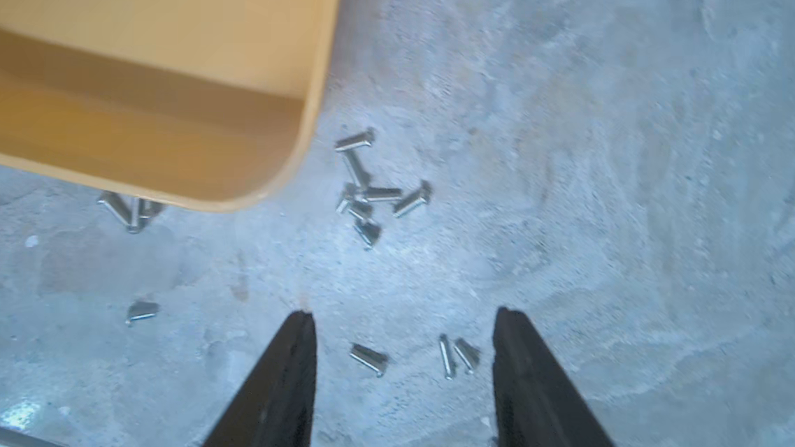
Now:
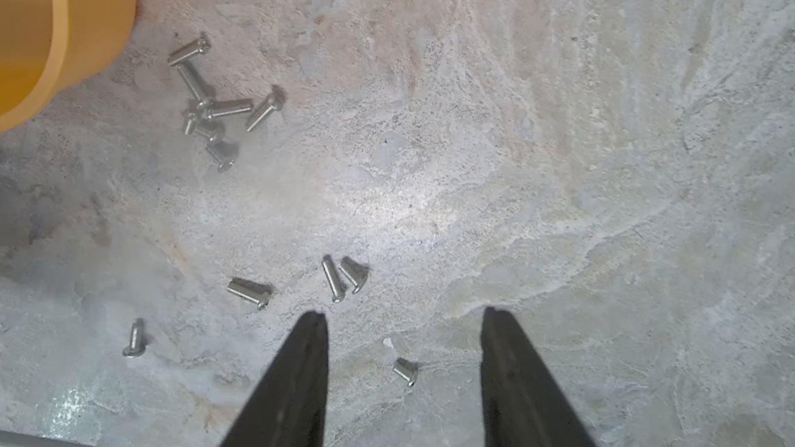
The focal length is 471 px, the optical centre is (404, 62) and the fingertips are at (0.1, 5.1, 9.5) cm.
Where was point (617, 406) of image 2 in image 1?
out of view
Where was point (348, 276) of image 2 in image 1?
[461, 356]
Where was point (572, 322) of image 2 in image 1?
[655, 423]
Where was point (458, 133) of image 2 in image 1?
[577, 243]
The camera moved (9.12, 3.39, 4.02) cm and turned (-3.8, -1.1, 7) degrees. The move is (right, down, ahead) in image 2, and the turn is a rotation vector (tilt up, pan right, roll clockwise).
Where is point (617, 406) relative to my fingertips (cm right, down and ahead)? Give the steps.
In image 1: out of view, so can't triangulate
Estimated depth ≈ 26.6 cm
Right of the camera ≈ 12.1 cm
Down from the camera ≈ 18.1 cm
Offset = (right, down, depth) − fingertips = (12.1, 18.1, 26.6) − (0.1, 5.1, 9.5) = (12.0, 13.0, 17.1) cm
Between the fingers? no
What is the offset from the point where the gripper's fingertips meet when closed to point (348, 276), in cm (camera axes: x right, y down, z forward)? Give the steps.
In image 1: (461, 356)
Lens distortion: small
Corrected for the turn = (461, 356) rotated by (3.8, 1.1, -7) degrees = (500, 306)
Parallax in x = 500 − 348 = 152 px
Pixels from centre = 500 − 404 = 96 px
Depth = (focal length × move right − pixels from centre × move ahead) ÷ parallax = (471 × 9.12 − 96 × 4.02) ÷ 152 = (4295.52 − 385.92) ÷ 152 = 3909.6 ÷ 152 = 25.7 cm
Right of the camera ≈ -3.0 cm
Down from the camera ≈ 10.9 cm
Offset = (right, down, depth) − fingertips = (-3.0, 10.9, 25.7) − (0.1, 5.1, 9.5) = (-3.1, 5.8, 16.2) cm
Between the fingers? no
